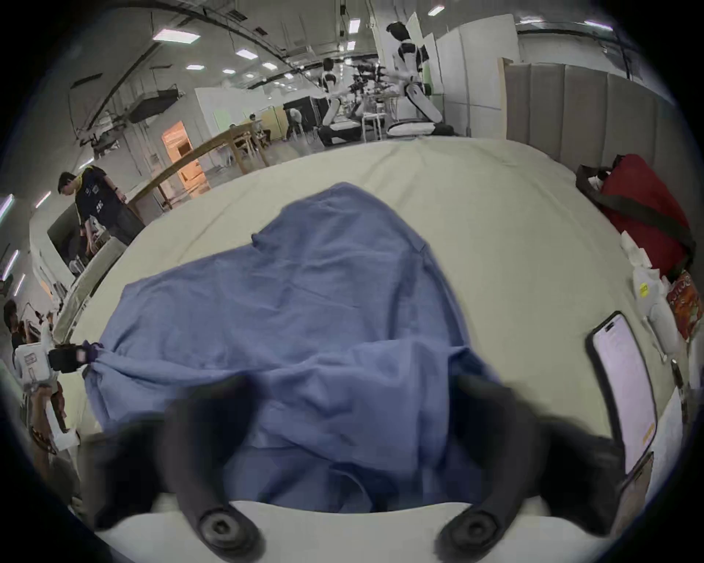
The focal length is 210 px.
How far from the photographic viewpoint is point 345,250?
0.705ft

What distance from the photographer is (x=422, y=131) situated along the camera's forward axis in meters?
1.612

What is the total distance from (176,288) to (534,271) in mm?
467

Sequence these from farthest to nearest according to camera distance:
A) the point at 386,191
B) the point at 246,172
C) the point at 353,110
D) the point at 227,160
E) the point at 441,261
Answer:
the point at 227,160 → the point at 353,110 → the point at 246,172 → the point at 386,191 → the point at 441,261

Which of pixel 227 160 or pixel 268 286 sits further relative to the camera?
pixel 227 160

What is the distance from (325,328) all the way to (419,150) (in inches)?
22.21

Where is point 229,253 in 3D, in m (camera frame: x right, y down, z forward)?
(-0.180, -0.042, 0.270)

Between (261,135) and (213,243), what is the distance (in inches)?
292.30

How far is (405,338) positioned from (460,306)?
53mm

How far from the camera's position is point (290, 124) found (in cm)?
530.3

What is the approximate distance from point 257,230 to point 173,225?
1.847ft

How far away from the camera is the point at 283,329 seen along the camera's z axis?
170 millimetres

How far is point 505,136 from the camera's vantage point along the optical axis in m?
0.556

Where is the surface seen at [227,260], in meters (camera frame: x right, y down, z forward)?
(-0.175, -0.030, 0.259)

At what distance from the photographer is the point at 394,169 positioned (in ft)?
1.277

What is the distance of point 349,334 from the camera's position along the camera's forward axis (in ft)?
0.508

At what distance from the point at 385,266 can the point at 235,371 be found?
162 millimetres

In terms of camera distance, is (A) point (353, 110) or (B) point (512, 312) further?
(A) point (353, 110)

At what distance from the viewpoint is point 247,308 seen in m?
0.194

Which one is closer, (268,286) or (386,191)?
(268,286)

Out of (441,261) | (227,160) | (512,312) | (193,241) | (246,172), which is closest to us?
(512,312)

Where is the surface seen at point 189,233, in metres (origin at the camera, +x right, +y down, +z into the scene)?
(-0.415, -0.124, 0.417)

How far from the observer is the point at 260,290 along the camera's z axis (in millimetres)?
207
